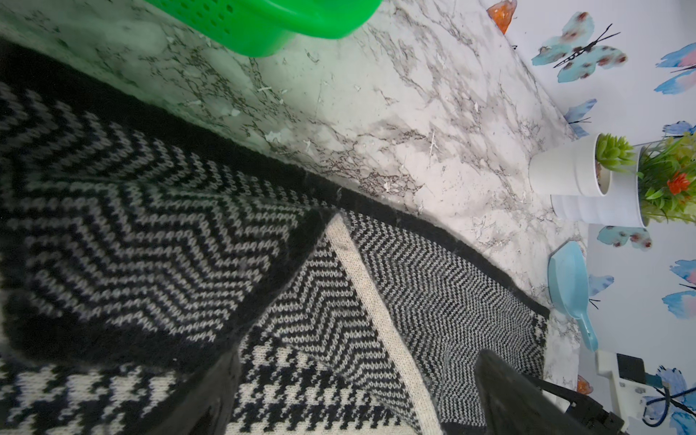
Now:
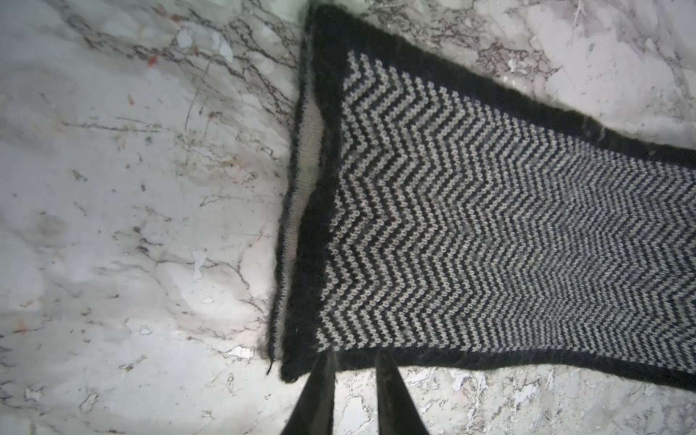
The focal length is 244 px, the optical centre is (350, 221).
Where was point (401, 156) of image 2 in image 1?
moved
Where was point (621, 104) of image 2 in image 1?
[469, 204]
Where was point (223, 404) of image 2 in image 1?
out of view
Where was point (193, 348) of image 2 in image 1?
out of view
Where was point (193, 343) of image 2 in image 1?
out of view
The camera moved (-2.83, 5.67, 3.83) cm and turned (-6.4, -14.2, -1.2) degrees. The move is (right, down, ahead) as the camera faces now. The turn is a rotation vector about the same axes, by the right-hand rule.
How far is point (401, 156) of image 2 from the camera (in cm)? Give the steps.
In image 1: it moved, so can't triangulate
Estimated depth ≈ 16.3 cm
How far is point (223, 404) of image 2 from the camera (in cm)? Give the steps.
In image 1: out of view, so can't triangulate
Estimated depth ≈ 15.0 cm
